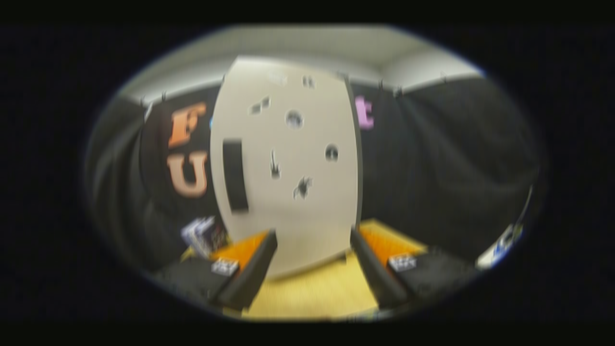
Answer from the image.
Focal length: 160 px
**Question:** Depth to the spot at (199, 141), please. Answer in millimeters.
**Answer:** 686 mm, roughly.

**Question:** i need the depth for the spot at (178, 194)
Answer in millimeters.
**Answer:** Maybe 673 mm.

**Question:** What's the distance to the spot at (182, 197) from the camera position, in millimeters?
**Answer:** Its depth is about 680 mm.

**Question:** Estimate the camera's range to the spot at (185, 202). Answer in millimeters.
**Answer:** Estimated at 688 mm.

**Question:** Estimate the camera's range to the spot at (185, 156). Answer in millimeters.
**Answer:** The spot at (185, 156) sits about 669 mm away.

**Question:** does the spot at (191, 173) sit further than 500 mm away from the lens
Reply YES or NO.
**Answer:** YES.

